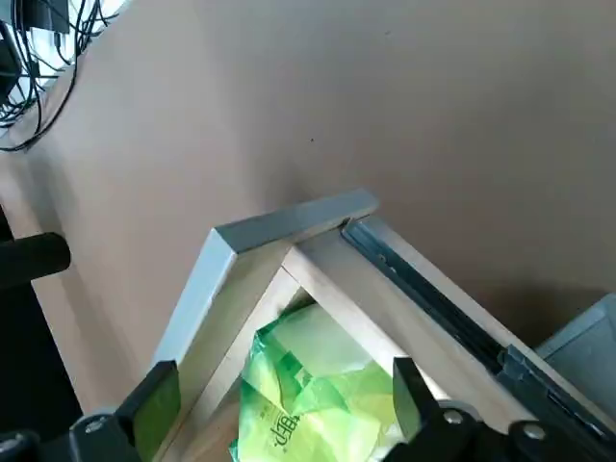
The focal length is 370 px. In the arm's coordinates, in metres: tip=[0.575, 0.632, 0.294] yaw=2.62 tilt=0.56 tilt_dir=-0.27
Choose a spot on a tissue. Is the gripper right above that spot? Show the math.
Tissue: at (309, 384)
Going straight down, the gripper lands at: (339, 318)
Offset right in the image ≈ -0.003 m
Offset up in the image ≈ -0.026 m
Image right, in the arm's axes = (cos(yaw), sin(yaw)) = (cos(2.62), sin(2.62)) = (-0.867, 0.498)
Image up, in the arm's axes = (-sin(yaw), cos(yaw)) = (-0.498, -0.867)
Move = offset right * image right + offset up * image up = -0.003 * (-0.867, 0.498) + (-0.026) * (-0.498, -0.867) = (0.016, 0.021) m
New position = tip + move = (0.575, 0.632) + (0.016, 0.021) = (0.591, 0.653) m
Distance to move = sqrt(0.016^2 + 0.021^2) = 0.026 m
Lined up (within 0.02 m)? 0.026 >= 0.02, so no
